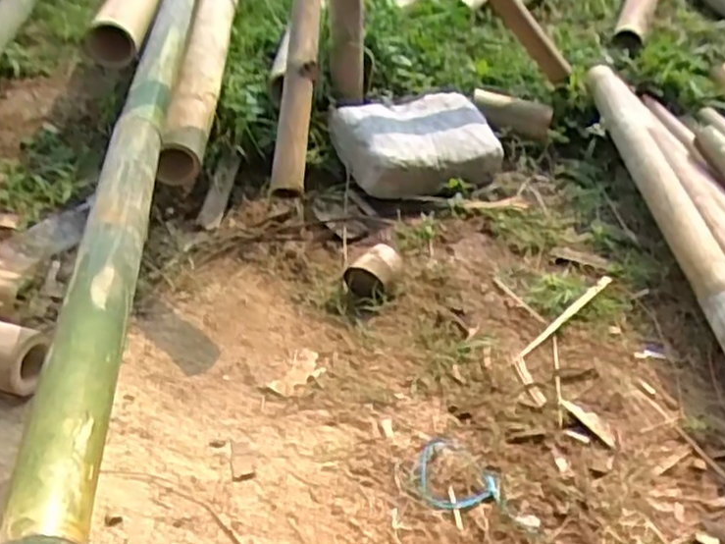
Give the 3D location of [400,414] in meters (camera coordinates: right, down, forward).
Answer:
(0.043, 0.161, 0.836)

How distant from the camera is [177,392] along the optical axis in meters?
0.85

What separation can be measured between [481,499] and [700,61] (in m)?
1.11

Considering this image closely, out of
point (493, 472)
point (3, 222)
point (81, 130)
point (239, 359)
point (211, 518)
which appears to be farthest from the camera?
point (81, 130)

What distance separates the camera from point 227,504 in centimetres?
71.8

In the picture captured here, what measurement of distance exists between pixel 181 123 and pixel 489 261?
1.604 ft

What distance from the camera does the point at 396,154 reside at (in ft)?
3.70

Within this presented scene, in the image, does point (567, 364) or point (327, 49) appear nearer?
point (567, 364)

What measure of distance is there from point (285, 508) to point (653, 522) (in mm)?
367

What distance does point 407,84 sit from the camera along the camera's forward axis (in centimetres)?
128.9

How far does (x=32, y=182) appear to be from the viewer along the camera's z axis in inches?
45.20

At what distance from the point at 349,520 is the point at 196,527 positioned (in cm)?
14.4

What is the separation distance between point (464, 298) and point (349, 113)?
1.207ft

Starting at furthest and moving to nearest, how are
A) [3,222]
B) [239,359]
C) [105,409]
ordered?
[3,222] > [239,359] > [105,409]

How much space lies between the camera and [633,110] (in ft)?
4.12

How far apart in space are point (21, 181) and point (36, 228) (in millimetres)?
130

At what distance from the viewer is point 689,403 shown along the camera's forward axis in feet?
2.88

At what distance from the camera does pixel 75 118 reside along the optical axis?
1249mm

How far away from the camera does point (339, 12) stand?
1183 mm

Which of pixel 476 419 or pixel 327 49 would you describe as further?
pixel 327 49

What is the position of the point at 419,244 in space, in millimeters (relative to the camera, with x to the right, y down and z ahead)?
(83, -39, 1084)

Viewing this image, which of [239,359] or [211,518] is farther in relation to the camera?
[239,359]

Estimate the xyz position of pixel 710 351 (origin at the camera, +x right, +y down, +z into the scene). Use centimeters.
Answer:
(44.3, 10.1, 94.0)
